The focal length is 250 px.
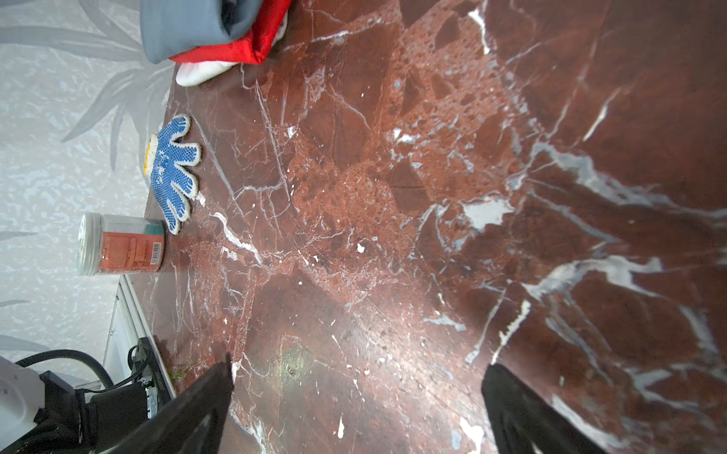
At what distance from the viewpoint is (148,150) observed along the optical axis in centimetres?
45.4

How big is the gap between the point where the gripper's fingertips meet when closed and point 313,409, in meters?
0.122

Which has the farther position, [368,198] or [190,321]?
[190,321]

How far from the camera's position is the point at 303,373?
0.196 metres

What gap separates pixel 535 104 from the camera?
0.386 ft

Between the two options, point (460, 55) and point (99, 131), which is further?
point (99, 131)

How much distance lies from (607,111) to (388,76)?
11.4cm

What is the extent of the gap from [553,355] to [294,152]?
0.211 m

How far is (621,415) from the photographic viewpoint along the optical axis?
0.309ft

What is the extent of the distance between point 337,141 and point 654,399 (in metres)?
0.196

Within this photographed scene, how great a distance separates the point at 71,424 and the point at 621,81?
0.521 meters

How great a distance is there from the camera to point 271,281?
229mm

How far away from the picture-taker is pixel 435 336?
13.7 cm

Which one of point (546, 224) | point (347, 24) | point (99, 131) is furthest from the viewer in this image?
point (99, 131)

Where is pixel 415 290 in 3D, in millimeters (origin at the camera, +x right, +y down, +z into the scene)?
(35, 33, 146)

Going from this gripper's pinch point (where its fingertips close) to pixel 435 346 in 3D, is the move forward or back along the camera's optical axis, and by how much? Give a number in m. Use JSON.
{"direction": "forward", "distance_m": 0.043}

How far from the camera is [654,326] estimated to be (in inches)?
3.58

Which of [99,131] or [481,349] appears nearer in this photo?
[481,349]

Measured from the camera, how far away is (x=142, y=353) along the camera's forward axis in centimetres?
39.6

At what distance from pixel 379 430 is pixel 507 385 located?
10.7 cm

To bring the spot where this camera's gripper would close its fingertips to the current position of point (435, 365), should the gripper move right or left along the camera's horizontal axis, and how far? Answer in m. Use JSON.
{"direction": "right", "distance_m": 0.044}

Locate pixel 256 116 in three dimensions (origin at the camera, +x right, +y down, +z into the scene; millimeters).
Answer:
(-102, -109, 265)

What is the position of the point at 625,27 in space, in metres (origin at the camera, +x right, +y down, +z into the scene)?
(0.107, -0.075, 0.101)

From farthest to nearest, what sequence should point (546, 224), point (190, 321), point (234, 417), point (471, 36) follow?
point (190, 321), point (234, 417), point (471, 36), point (546, 224)

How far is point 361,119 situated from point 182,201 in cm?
30.0

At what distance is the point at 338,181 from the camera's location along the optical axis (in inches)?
7.41

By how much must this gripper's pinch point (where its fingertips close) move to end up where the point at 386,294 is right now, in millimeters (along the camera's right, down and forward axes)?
(21, -12, 63)
